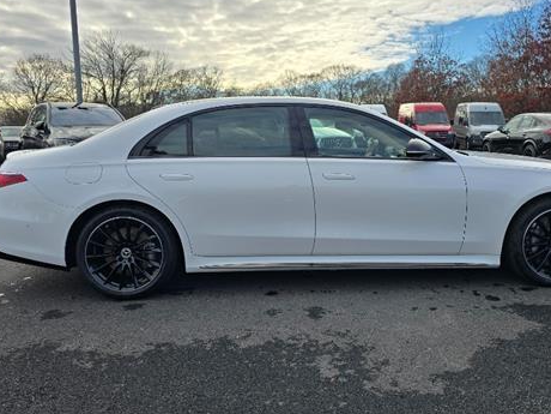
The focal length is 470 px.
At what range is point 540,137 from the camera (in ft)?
38.6

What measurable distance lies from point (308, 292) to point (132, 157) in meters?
1.74

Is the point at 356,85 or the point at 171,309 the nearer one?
the point at 171,309

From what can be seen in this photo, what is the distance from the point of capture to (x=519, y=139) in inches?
500

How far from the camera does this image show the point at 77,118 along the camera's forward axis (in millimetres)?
10532

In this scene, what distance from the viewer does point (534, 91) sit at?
78.3ft

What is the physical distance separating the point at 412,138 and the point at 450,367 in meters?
1.83

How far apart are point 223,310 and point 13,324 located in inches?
56.6

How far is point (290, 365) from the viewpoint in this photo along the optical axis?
8.89 ft

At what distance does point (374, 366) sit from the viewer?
2.65 metres

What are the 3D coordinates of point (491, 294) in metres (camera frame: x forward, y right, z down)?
(3.58, 1.70, 0.68)

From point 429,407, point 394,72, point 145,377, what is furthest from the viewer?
point 394,72

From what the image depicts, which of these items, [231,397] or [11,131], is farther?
[11,131]

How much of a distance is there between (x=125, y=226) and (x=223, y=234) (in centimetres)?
75

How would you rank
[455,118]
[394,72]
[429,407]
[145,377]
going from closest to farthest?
1. [429,407]
2. [145,377]
3. [455,118]
4. [394,72]

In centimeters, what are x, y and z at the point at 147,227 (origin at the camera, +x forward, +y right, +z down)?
(369, -97, 15)

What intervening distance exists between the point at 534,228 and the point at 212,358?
2701mm

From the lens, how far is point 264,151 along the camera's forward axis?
146 inches

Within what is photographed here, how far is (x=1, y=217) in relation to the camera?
3822mm

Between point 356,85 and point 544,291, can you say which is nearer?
point 544,291

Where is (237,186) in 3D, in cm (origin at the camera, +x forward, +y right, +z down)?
(360, -28, -16)

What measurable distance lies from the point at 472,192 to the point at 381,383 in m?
1.83

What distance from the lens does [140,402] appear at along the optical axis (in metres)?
2.42
